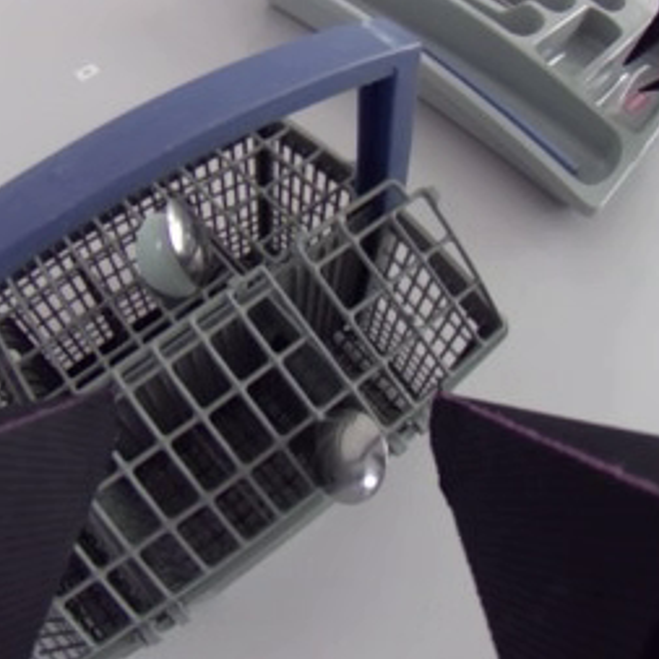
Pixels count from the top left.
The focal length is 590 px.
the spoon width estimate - 2.0 cm.
